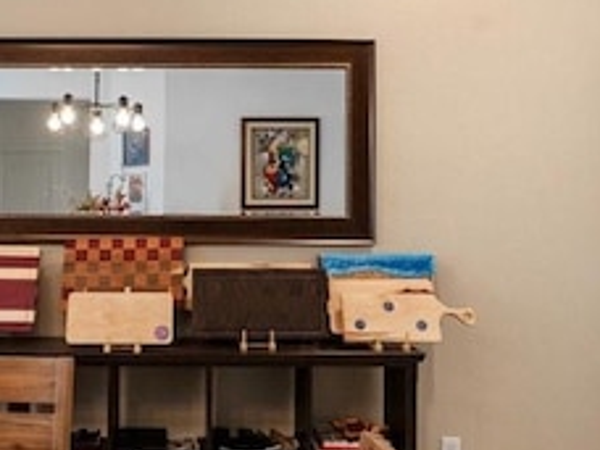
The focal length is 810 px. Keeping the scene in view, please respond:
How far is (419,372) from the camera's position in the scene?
10.9 feet

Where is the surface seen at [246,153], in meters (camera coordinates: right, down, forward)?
(-0.23, -0.28, 3.19)

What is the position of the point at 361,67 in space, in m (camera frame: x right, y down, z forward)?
(0.22, -0.62, 3.26)

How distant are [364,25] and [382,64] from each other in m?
0.17

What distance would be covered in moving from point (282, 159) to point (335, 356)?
0.81 meters

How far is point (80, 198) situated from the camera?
3077mm

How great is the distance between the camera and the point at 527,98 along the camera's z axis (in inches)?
133

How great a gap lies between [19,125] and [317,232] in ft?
4.07

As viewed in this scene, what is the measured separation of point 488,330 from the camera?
3.36 meters

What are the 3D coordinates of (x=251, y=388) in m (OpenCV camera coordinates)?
(-0.20, 0.64, 3.18)

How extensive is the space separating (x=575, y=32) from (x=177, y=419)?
2.18m

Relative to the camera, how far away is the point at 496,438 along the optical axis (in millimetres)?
3367

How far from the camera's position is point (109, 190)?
3.09 m

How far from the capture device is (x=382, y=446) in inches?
48.3

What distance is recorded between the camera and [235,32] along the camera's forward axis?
10.5 feet

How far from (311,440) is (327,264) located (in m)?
0.66

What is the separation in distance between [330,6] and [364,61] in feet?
0.85

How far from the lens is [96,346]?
2.81 meters
